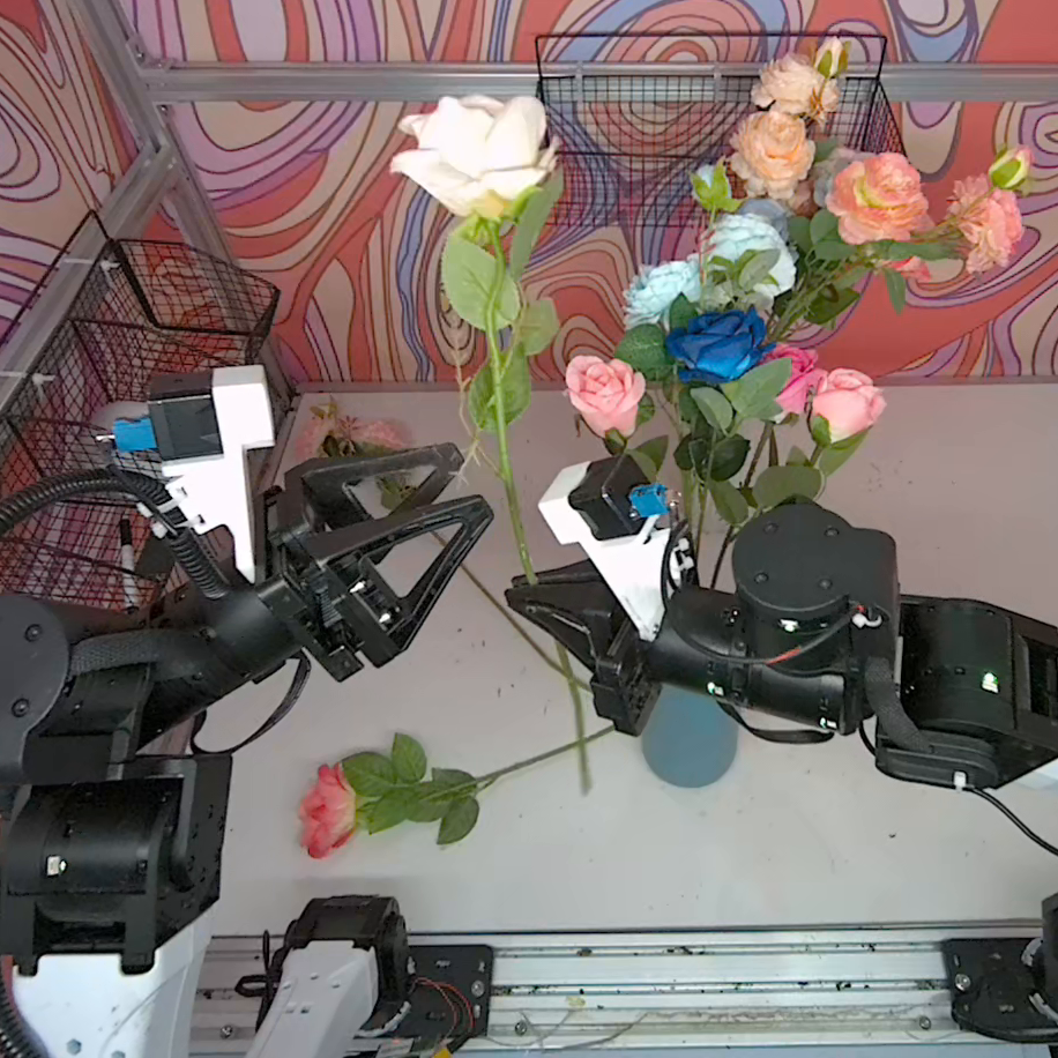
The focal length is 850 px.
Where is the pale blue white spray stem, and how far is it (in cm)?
(742, 256), 63.6 cm
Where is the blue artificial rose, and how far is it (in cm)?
(730, 369), 58.8 cm
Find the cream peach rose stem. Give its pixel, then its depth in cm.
(773, 148), 72.3 cm
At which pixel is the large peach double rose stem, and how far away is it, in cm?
(879, 214), 67.1 cm
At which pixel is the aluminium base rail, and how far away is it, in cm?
(590, 1029), 73.3 cm
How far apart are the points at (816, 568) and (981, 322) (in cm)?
98.8
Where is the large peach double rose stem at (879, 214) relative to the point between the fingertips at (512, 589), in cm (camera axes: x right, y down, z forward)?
26.4, -27.4, 16.4
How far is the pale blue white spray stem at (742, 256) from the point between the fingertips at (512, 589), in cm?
30.5
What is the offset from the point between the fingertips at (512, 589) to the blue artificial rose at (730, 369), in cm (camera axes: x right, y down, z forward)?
13.8, -14.1, 8.2
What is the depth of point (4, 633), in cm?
31.5
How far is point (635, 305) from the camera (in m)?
0.64
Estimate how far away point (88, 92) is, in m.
0.86
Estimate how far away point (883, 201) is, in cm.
67.9
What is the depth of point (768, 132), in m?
0.73
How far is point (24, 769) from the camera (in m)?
0.30
